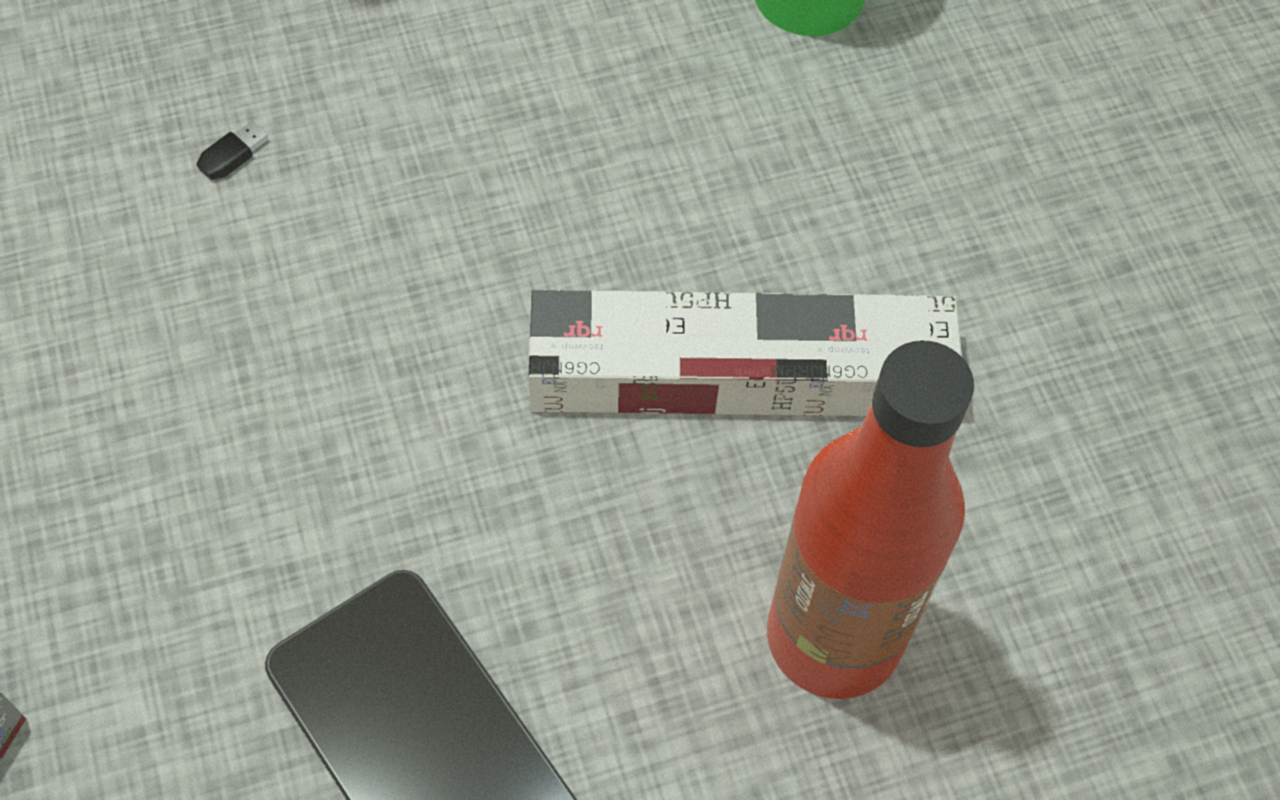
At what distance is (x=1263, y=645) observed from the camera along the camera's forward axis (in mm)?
754

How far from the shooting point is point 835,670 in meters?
0.706

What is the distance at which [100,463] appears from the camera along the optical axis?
780 millimetres

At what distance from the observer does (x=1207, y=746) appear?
2.402 feet

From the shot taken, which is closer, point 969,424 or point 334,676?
point 334,676

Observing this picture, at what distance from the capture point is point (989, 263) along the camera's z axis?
842 millimetres

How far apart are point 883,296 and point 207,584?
328mm

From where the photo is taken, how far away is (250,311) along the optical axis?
0.819 meters

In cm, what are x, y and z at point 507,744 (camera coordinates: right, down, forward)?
(-5.5, 14.3, 71.6)

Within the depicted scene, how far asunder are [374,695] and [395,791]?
0.042 m

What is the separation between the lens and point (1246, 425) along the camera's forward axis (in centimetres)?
80.4

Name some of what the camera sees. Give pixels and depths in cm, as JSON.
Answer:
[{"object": "box", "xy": [722, 350], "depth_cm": 77.5}, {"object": "plug", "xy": [231, 151], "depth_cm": 85.1}]

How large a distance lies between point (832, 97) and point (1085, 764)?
35.8 centimetres

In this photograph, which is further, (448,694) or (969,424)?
(969,424)

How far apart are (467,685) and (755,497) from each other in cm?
15.5

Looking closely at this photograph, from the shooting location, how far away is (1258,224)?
85.6 cm

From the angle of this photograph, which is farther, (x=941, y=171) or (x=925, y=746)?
(x=941, y=171)

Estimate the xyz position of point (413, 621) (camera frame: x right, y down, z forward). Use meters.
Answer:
(-0.097, 0.095, 0.740)
